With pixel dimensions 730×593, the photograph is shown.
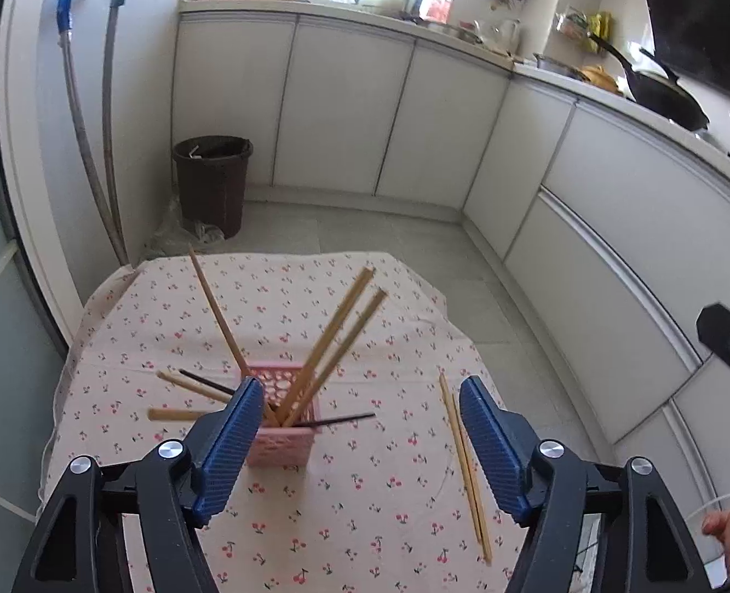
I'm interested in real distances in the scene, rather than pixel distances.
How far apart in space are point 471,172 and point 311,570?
4.569ft

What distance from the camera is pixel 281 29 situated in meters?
0.80

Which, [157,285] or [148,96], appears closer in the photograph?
[157,285]

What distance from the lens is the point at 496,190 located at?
3.816 feet

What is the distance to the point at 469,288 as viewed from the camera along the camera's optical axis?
3.708 feet

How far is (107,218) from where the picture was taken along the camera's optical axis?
457mm

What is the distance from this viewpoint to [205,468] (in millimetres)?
68

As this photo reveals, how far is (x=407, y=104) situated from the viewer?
3.478 feet

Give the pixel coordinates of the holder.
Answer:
(285, 422)

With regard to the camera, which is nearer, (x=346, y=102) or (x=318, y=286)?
(x=318, y=286)

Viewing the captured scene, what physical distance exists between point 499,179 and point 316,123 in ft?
2.29

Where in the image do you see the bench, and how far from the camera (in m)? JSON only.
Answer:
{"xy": [364, 542], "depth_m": 0.281}

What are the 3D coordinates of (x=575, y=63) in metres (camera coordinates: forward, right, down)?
(1.114, 1.034, -1.141)

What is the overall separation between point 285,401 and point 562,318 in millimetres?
847

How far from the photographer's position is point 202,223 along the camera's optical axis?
3.029 ft

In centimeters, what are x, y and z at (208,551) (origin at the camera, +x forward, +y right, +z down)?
(23.4, -15.3, 25.0)

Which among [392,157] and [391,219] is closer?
[392,157]

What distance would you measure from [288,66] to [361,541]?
47.48 inches

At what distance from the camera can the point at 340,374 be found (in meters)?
0.44
